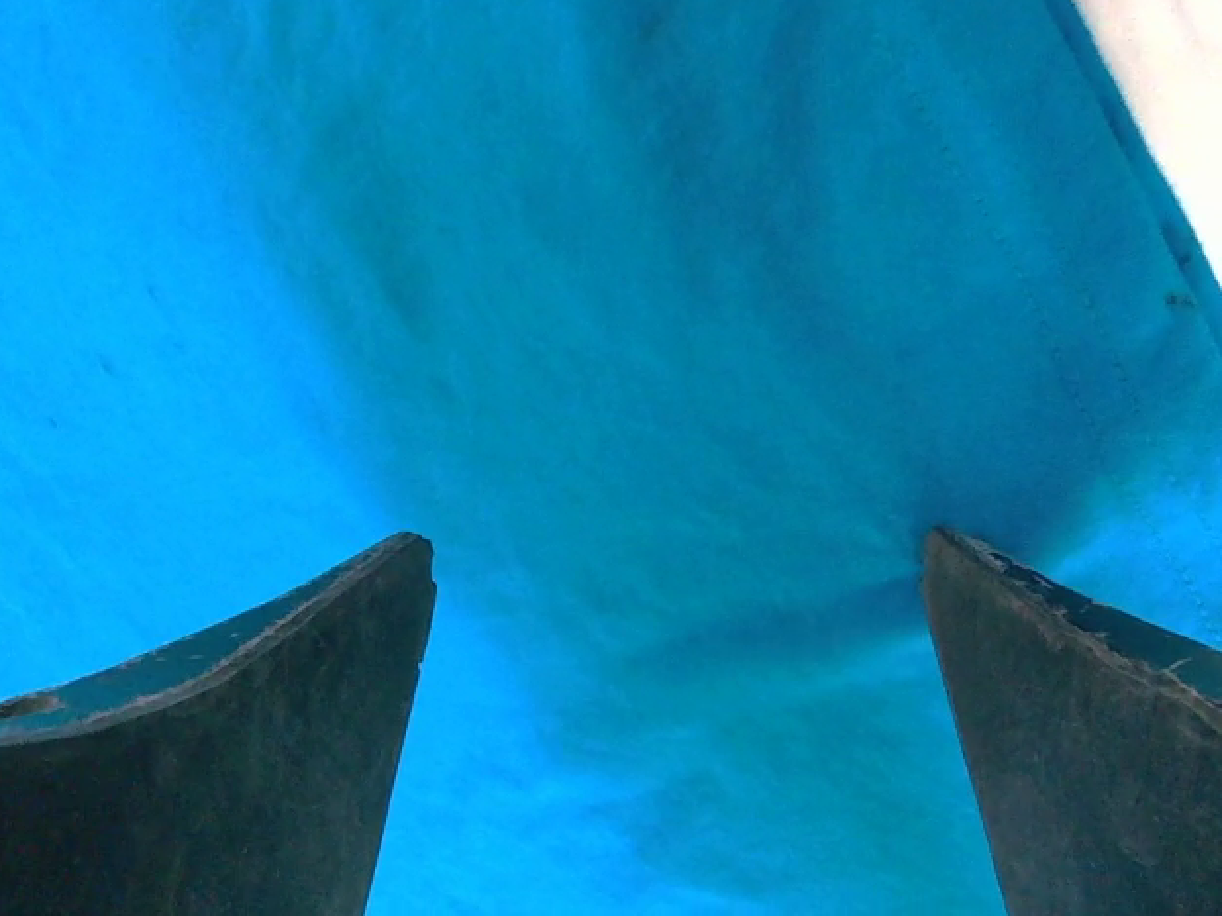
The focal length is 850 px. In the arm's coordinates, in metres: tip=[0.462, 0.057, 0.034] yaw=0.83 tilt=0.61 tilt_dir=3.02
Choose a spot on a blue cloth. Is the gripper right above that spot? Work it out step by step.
Blue cloth: at (658, 283)
Going straight down, the gripper lands at: (715, 498)
Offset right in the picture ≈ -0.012 m
Offset up in the picture ≈ 0.042 m
Picture right, in the arm's axes = (cos(yaw), sin(yaw)) = (cos(0.83), sin(0.83)) = (0.675, 0.738)
Picture up, in the arm's axes = (-sin(yaw), cos(yaw)) = (-0.738, 0.675)
Move = offset right × picture right + offset up × picture up = -0.012 × (0.675, 0.738) + 0.042 × (-0.738, 0.675) = (-0.039, 0.019) m
New position = tip + move = (0.462, 0.057) + (-0.039, 0.019) = (0.423, 0.076) m
Length of the move = √((-0.039)² + 0.019²) = 0.043 m
Lined up (within 0.02 m)? 0.043 ≥ 0.02, so no
